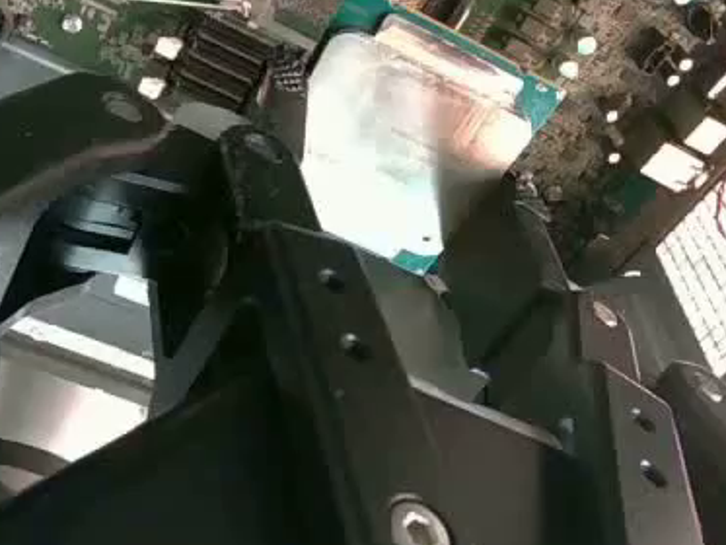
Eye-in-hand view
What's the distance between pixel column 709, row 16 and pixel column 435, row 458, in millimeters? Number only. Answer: 290
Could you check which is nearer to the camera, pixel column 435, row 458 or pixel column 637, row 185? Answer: pixel column 435, row 458
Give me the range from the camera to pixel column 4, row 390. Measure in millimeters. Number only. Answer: 394
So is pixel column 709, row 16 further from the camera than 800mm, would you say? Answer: No.
